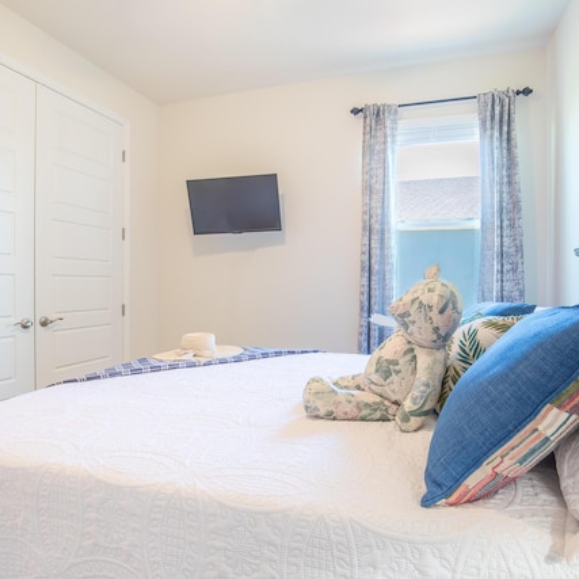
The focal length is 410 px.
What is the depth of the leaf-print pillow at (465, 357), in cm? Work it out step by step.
Edges: (521, 315), (438, 411)
True size ≈ 35.3 cm
Size in pixels = √((521 - 438)² + (411 - 315)²) = 127 px
Distance = focal length × true size / size in pixels = 410 × 35.3 / 127 = 114.0 cm
